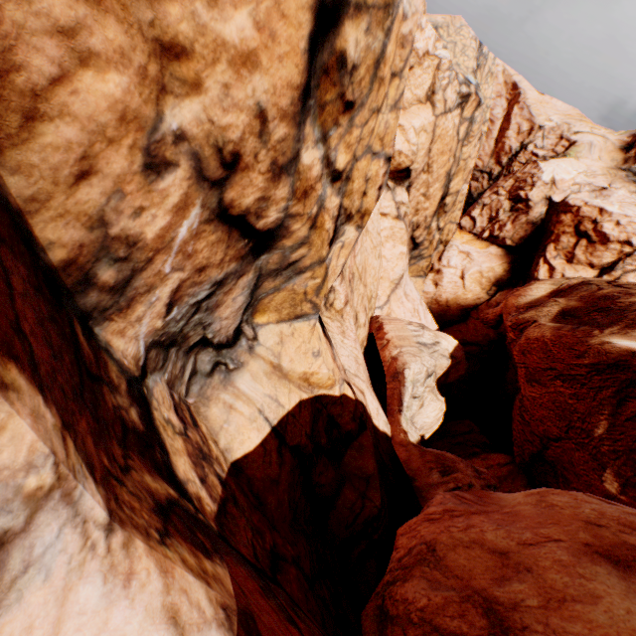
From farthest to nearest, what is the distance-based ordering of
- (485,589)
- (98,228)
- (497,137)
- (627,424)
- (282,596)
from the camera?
(497,137)
(627,424)
(282,596)
(485,589)
(98,228)

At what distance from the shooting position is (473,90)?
80.6ft

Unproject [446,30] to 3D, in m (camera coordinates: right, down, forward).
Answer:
(9.82, -21.95, 24.27)

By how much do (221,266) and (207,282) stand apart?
1.53 feet

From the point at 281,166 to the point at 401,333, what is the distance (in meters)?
15.1

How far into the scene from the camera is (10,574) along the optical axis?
2.15m

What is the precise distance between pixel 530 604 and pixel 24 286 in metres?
7.94

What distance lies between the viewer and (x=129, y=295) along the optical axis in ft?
17.5

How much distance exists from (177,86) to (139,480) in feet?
17.0

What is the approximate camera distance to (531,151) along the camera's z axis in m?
38.1

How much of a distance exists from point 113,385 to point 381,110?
8.62m

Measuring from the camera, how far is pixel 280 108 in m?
5.57

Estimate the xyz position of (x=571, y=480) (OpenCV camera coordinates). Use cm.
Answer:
(1144, 732, 1433)

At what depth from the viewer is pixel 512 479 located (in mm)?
18484

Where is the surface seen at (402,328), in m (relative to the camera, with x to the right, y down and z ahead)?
(5.44, 0.67, 20.38)

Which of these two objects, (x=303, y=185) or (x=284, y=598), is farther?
(x=303, y=185)

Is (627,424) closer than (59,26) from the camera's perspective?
No

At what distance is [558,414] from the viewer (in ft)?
49.2

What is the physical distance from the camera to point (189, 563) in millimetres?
3602

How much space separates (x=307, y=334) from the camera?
1108 cm

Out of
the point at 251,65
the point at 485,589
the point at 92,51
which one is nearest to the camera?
the point at 92,51

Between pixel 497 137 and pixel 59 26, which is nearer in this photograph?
pixel 59 26

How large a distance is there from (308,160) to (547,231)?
33929 millimetres
